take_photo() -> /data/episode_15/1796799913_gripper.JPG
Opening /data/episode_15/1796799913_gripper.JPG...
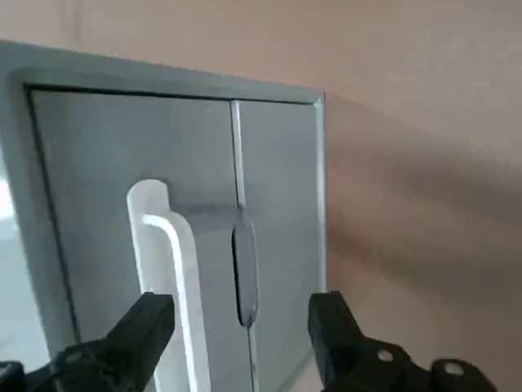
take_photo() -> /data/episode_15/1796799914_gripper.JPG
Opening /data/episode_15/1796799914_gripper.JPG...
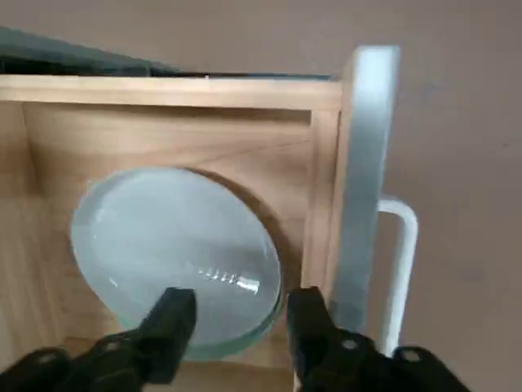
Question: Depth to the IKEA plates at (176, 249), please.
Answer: 0.281 m

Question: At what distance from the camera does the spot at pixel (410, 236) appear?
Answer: 0.185 m

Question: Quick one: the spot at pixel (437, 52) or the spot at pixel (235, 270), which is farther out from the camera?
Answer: the spot at pixel (437, 52)

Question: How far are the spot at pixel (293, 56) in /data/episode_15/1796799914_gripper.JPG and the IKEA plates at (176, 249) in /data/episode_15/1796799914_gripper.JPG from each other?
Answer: 0.281 m

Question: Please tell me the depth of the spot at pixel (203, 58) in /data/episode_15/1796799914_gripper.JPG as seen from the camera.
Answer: 0.419 m

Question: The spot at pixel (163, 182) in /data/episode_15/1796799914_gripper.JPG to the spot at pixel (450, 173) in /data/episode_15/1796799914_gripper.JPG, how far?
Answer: 0.358 m

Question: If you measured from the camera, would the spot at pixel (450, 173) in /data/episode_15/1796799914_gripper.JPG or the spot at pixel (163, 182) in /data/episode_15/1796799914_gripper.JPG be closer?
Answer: the spot at pixel (163, 182) in /data/episode_15/1796799914_gripper.JPG

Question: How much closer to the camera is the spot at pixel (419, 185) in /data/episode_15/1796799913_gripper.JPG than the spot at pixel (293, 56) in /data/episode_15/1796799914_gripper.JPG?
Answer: 0.057 m

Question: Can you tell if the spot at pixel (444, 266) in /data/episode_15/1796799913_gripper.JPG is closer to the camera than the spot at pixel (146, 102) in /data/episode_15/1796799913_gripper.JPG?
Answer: no

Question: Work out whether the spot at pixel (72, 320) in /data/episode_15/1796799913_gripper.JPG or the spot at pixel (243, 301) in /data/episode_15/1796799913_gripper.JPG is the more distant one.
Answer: the spot at pixel (243, 301) in /data/episode_15/1796799913_gripper.JPG

